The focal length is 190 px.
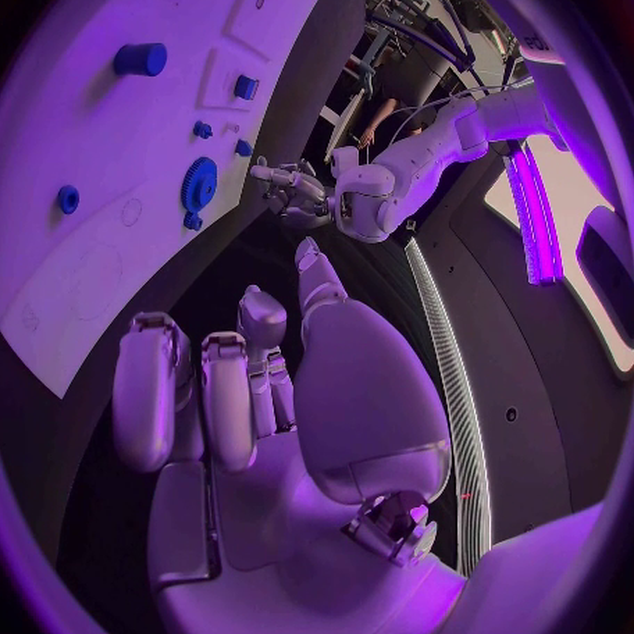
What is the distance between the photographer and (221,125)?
0.168 m

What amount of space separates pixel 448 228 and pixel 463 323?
1.221 metres

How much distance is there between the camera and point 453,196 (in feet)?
6.982

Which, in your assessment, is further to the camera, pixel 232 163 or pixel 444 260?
pixel 444 260

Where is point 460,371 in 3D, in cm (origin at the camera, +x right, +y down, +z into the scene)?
(116.6, 34.8, 124.0)

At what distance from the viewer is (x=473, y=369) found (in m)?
1.151

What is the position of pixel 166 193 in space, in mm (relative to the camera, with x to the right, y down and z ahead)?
(-161, -108, 145)

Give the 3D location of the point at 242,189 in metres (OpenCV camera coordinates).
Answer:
(-0.154, -0.216, 0.341)

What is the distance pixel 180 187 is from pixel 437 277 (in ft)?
7.715

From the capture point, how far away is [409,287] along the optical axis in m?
1.950

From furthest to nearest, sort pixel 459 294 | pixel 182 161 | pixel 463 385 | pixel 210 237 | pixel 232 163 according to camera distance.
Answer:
1. pixel 459 294
2. pixel 463 385
3. pixel 210 237
4. pixel 232 163
5. pixel 182 161

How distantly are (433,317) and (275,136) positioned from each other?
1.929 metres

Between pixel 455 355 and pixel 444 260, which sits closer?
pixel 455 355

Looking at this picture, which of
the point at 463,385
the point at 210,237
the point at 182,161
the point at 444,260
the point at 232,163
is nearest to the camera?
the point at 182,161

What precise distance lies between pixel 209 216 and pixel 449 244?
8.233 feet

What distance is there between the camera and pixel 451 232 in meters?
1.947

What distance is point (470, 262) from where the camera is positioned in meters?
1.537

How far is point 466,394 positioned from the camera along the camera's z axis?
112.2cm

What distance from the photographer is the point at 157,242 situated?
168 millimetres

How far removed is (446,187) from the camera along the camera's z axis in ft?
7.531

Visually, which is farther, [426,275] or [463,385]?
[426,275]

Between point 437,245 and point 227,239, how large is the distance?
2.539 m

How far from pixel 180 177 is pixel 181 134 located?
4.3 centimetres
